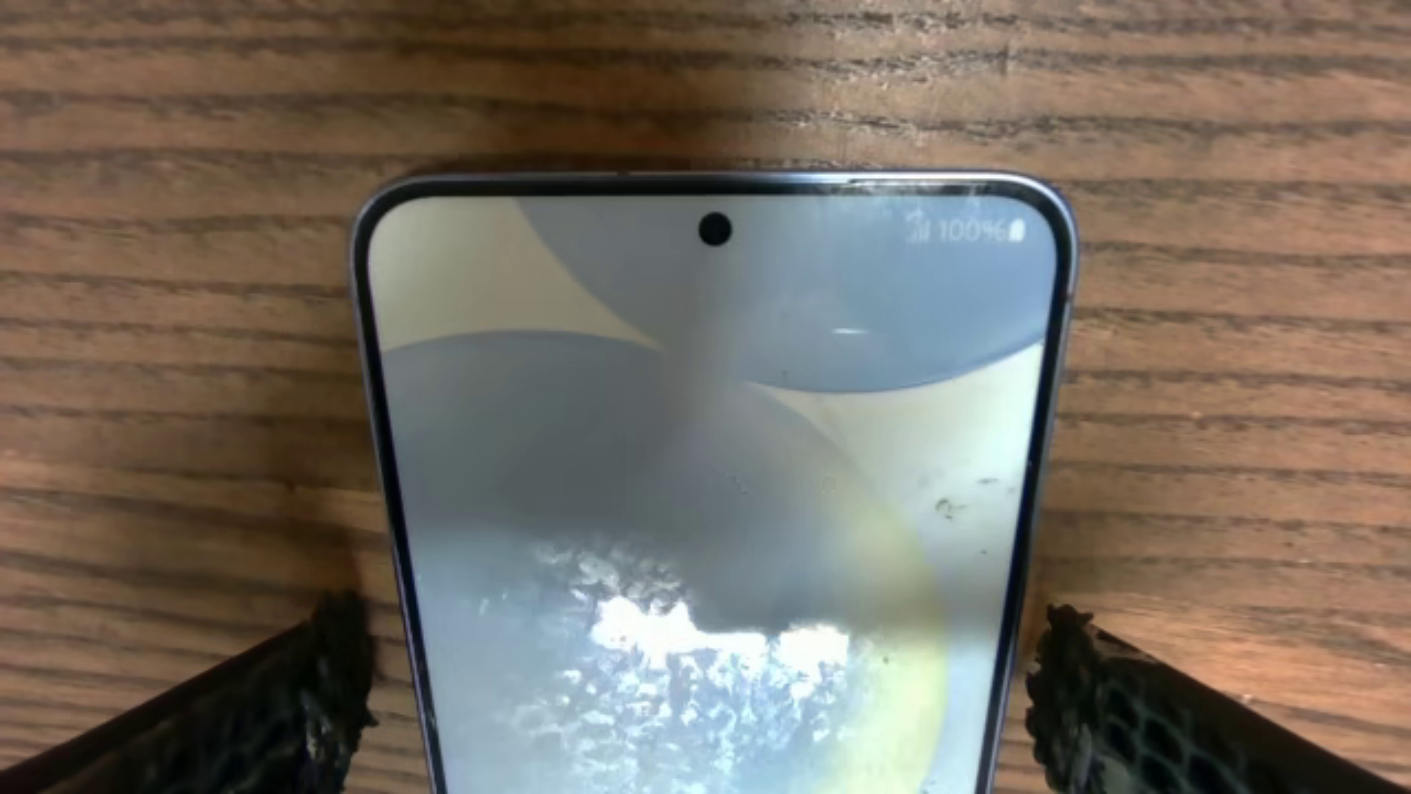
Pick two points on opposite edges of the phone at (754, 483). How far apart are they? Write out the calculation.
True size: about 8.1 cm
Endpoints: (382, 483), (1039, 483)
Apparent size = 1039 - 382 = 657 px
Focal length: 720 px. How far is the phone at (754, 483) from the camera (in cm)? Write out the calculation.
Distance = focal length * true size / apparent size = 720 * 8.1 / 657 = 8.9 cm
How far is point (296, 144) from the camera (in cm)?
7.5
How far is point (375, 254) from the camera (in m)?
0.08
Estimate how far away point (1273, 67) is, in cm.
7.6
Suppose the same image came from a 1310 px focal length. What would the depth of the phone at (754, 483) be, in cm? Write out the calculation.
Distance = focal length * true size / apparent size = 1310 * 8.1 / 657 = 16.2 cm
